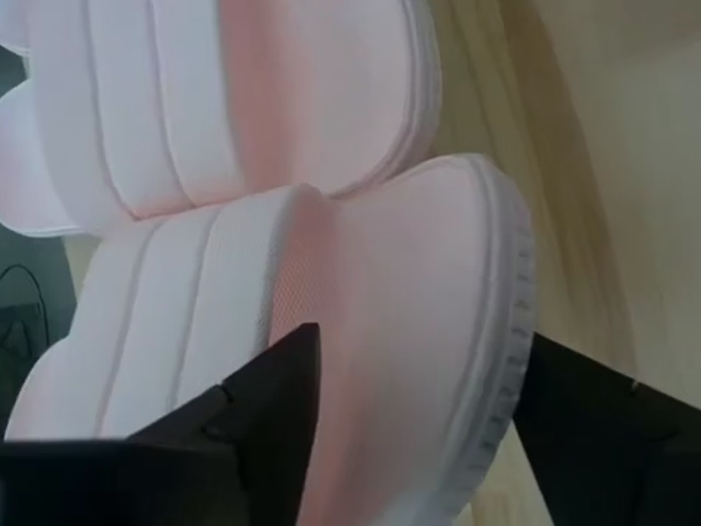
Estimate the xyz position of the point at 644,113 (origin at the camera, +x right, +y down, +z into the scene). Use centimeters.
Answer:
(15.5, -7.9, 24.1)

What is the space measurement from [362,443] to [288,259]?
0.047 meters

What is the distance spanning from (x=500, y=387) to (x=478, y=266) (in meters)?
0.023

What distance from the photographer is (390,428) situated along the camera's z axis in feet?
0.325

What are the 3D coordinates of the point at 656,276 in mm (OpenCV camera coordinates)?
(163, 7, 244)

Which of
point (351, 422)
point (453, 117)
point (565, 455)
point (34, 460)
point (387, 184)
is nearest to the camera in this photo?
point (34, 460)

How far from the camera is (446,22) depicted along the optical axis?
0.295 meters

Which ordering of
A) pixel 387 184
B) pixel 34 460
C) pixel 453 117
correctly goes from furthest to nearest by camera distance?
pixel 453 117, pixel 387 184, pixel 34 460

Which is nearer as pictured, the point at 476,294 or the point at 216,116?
the point at 476,294

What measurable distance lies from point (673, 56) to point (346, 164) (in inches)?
7.98

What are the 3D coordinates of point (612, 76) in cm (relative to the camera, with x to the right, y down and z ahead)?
(14.1, -10.0, 24.8)

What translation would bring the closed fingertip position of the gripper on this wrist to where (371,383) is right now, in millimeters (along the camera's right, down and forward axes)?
(-10, 7, -3)

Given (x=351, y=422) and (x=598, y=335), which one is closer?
(x=351, y=422)

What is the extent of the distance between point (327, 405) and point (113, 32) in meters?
0.136

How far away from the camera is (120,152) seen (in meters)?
0.161

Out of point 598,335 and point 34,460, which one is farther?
point 598,335

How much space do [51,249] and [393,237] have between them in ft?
8.268

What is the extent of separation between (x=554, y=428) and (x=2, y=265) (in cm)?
300.6

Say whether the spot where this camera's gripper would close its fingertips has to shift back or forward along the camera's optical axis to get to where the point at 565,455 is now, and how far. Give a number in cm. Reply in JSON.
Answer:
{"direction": "back", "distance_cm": 3.3}

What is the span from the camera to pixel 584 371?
77 mm

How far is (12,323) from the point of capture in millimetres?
2402

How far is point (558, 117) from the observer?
264 millimetres

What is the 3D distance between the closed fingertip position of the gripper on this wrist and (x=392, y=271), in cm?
1.9

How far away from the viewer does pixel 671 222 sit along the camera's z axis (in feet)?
0.782

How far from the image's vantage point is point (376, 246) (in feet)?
0.386

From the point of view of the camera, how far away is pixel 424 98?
13.2cm

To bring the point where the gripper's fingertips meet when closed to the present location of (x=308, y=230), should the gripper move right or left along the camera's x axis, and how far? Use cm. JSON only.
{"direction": "left", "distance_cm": 2.5}
